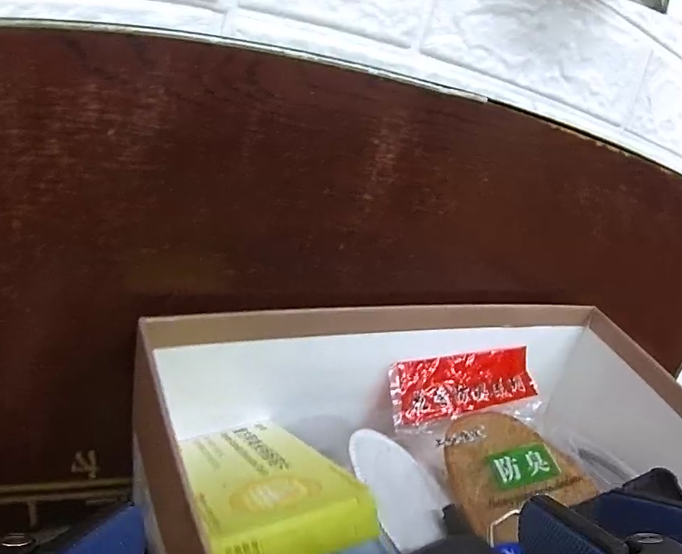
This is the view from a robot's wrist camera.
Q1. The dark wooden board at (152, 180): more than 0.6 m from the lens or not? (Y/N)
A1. N

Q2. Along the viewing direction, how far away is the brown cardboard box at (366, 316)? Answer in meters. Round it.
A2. 0.30 m

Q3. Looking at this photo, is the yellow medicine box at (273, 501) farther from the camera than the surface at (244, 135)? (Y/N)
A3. N

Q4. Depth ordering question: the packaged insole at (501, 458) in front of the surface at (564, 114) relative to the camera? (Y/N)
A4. Y

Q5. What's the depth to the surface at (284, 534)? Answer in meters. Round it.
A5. 0.19 m

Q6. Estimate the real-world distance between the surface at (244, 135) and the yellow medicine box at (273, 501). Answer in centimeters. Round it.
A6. 15 cm

